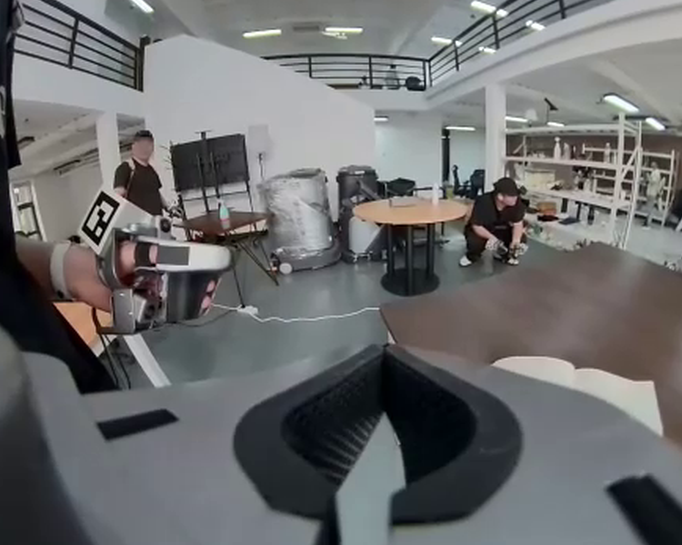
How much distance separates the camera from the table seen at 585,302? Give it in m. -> 0.48 m
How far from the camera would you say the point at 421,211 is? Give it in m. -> 1.76 m
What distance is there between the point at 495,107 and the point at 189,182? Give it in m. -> 4.87 m
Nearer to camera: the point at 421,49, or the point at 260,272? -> the point at 260,272
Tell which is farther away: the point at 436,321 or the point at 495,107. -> the point at 495,107
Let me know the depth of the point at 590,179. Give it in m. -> 1.83 m
